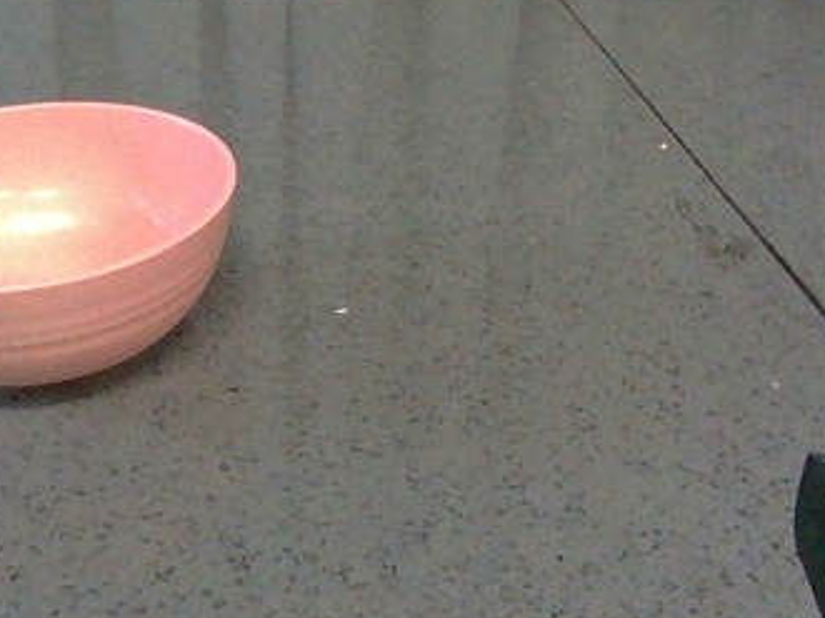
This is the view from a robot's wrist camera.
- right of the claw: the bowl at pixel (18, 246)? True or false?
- false
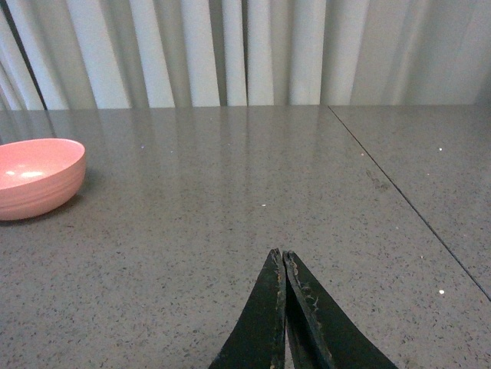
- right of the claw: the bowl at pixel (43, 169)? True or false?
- false
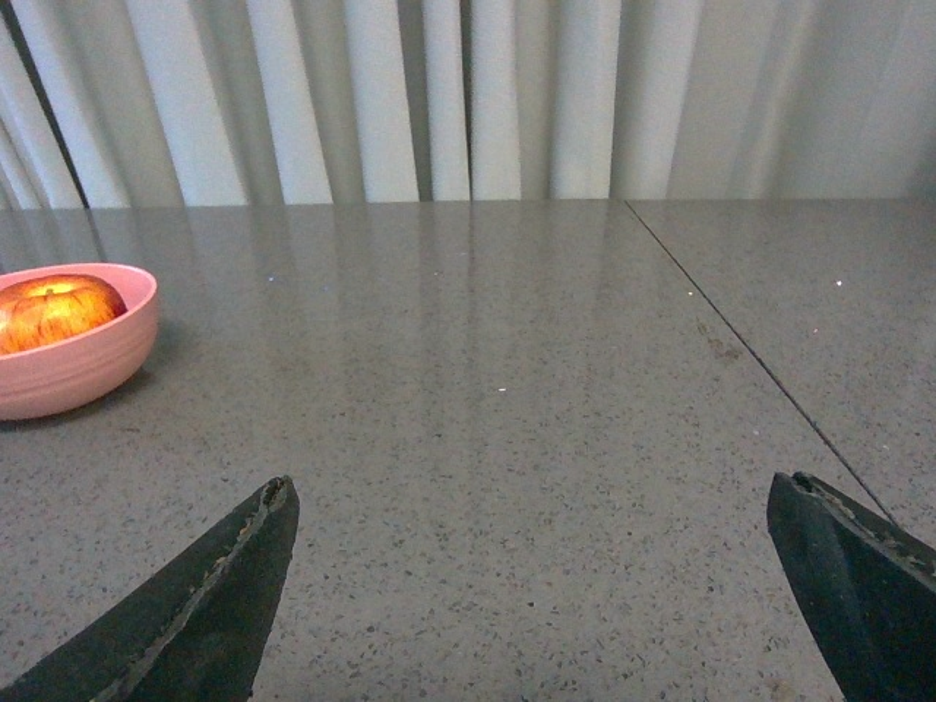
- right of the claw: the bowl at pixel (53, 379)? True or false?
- false
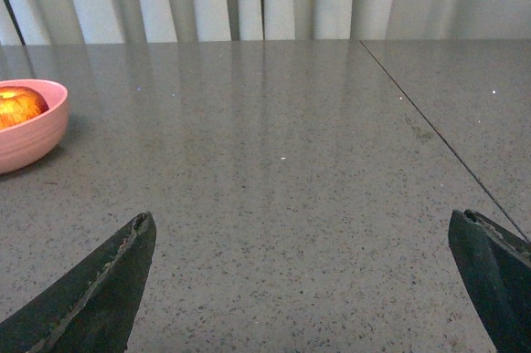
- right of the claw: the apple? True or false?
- false
